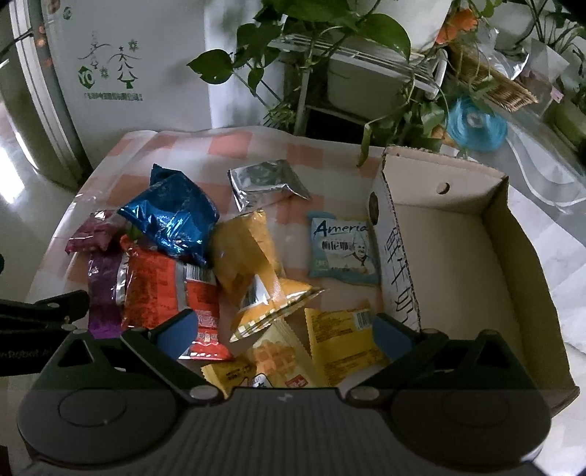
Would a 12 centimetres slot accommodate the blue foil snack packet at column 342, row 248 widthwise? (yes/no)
Yes.
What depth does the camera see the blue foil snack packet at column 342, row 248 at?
26.4 centimetres.
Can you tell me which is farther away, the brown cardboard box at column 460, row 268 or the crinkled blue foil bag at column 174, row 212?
The brown cardboard box.
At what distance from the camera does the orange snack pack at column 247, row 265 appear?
20.5 centimetres.
